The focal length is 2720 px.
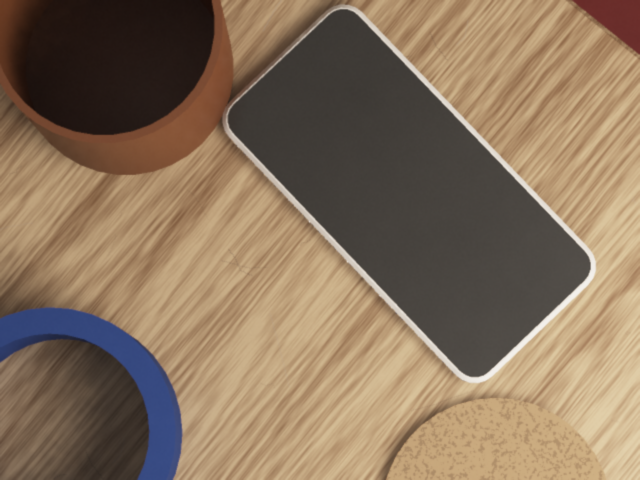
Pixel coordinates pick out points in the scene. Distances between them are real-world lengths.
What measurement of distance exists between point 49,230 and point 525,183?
0.192 metres

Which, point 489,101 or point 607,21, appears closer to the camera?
point 489,101

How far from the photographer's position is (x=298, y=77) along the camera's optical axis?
109.0 centimetres

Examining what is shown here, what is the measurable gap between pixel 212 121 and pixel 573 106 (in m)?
0.147

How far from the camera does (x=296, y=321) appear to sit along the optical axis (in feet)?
3.579

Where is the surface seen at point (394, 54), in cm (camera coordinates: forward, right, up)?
(109.1, 3.0, 7.4)

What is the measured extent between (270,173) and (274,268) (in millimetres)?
38

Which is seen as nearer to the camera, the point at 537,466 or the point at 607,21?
the point at 537,466

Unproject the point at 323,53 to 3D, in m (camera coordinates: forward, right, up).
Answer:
(1.091, 0.001, 0.075)

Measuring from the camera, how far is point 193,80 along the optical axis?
1095mm

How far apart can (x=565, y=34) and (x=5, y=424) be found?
0.275 metres

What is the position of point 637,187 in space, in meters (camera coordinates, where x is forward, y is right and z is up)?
(1.095, 0.128, 0.021)

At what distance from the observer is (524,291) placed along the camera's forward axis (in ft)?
3.554

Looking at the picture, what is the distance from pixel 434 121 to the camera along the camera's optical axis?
1.089m

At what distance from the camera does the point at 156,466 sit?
1038 millimetres

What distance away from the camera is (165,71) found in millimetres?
1095

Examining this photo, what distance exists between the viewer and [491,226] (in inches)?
42.73

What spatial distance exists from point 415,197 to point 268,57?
83 mm

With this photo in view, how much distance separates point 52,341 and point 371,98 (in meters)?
0.161

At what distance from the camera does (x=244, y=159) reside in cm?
109.6

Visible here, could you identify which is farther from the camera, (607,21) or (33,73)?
(607,21)
